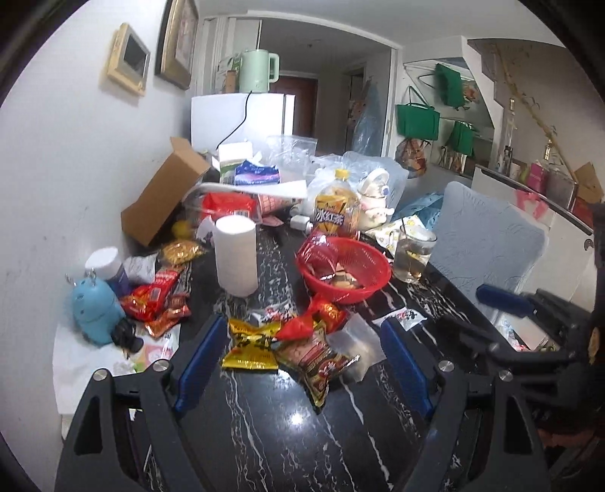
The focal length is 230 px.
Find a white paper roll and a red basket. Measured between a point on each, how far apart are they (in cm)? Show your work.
White paper roll: at (234, 236), depth ≈ 34.5 cm
Red basket: at (362, 260), depth ≈ 48.7 cm
Offset in the image plane ≈ 23.7 cm
Depth offset = 48.7 − 34.5 = 14.2 cm
Straight-line distance = √(offset in the image plane² + depth offset²) = √(23.7² + 14.2²) = 27.6 cm
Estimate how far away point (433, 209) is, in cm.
160.9
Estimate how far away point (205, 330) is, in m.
0.094
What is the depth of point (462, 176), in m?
1.647
